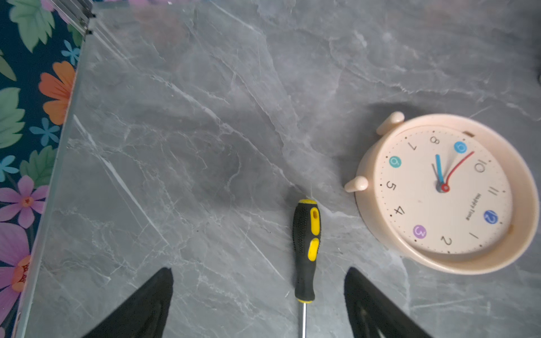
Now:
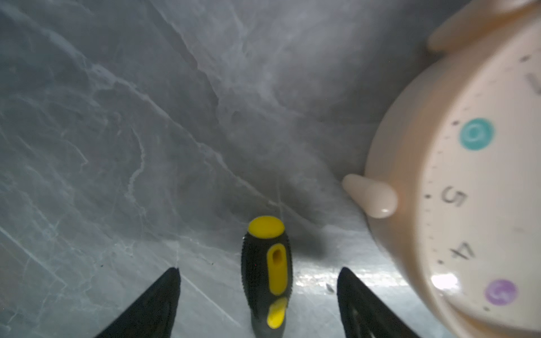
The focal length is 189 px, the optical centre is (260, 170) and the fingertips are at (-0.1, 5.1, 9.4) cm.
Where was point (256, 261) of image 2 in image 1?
[304, 214]
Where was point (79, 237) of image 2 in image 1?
[188, 211]
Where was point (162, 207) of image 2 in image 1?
[245, 195]
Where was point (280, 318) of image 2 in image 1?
[315, 253]
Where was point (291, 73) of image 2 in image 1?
[319, 137]
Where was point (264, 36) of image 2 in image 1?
[307, 121]
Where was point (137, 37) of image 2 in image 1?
[248, 115]
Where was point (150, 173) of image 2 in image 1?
[241, 176]
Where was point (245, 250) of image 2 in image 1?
[297, 210]
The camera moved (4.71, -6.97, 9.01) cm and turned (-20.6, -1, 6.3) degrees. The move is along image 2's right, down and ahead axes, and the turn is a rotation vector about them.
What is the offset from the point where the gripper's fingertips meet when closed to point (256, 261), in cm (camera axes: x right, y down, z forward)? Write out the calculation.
In image 1: (304, 214)
Lens distortion: small
Without the rotation = (304, 214) rotated by (20.6, 1, -6.3) degrees = (308, 140)
Parallax in y = 140 - 261 = -121 px
Pixels from centre = 140 - 170 = -30 px
Depth = (focal length · move down - pixels from centre · move ahead) / parallax = (189 · (-6.97) - (-30) · 9.01) / (-121) = (-1317.33 - (-270.3)) / (-121) = -1047.03 / (-121) = 8.7 cm
Right of the camera ≈ -0.1 cm
Down from the camera ≈ 3.9 cm
From the fingertips = (right, down, depth) - fingertips = (-0.1, 3.9, 8.7) - (-0.1, 5.1, 9.4) = (0.0, -1.2, -0.7) cm
Is that point where the fingertips would close? maybe
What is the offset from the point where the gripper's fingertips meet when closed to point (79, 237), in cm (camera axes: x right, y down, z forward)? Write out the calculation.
In image 1: (188, 211)
Lens distortion: small
Without the rotation = (188, 211) rotated by (20.6, 1, -6.3) degrees = (194, 150)
Parallax in x = 194 - 79 = 115 px
Pixels from centre = 194 - 260 = -66 px
Depth = (focal length · move right - pixels from centre · move ahead) / parallax = (189 · 4.71 - (-66) · 9.01) / 115 = (890.19 - (-594.66)) / 115 = 1484.85 / 115 = 12.9 cm
Right of the camera ≈ -12.3 cm
Down from the camera ≈ 4.3 cm
From the fingertips = (right, down, depth) - fingertips = (-12.3, 4.3, 12.9) - (-0.1, 5.1, 9.4) = (-12.2, -0.8, 3.5) cm
Is that point where the fingertips would close? no
